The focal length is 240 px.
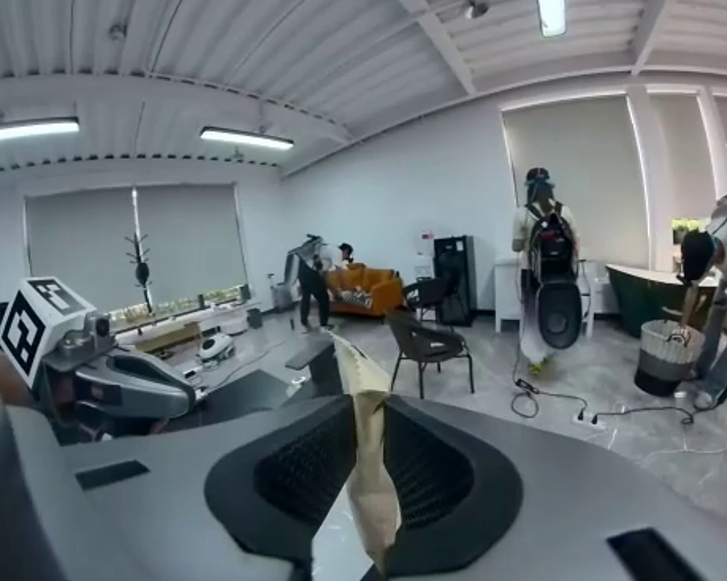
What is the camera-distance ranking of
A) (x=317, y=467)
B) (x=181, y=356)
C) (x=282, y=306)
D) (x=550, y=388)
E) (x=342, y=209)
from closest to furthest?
(x=317, y=467) < (x=550, y=388) < (x=181, y=356) < (x=342, y=209) < (x=282, y=306)

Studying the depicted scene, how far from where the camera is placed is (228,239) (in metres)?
3.843

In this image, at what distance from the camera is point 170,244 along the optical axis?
314.0 centimetres

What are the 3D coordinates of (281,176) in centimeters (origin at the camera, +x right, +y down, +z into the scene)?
(-167.4, -226.9, 438.7)

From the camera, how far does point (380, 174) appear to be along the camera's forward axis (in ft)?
10.574

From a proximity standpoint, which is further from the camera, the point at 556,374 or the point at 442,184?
the point at 442,184

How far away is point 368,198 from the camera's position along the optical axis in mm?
3440

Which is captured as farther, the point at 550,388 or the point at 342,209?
the point at 342,209

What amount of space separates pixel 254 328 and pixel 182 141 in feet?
9.686

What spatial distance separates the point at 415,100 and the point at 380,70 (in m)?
0.788

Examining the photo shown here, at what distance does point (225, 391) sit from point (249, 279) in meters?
3.876

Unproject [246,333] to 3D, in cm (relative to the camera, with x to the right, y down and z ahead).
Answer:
(-176.6, 65.5, 342.5)

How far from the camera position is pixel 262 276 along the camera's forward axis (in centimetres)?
427.9

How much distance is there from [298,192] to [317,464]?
4.779m

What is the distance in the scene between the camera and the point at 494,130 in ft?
7.296

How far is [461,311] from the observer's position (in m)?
2.653

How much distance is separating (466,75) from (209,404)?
3.074m

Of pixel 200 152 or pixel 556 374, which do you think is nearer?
pixel 556 374

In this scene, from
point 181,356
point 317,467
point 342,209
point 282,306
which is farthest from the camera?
point 282,306

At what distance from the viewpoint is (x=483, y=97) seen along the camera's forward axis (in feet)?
7.088

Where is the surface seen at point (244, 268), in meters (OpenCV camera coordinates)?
(-2.144, -0.382, 4.084)

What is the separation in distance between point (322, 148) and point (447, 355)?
12.234 feet

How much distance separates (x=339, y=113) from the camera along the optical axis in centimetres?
267.8
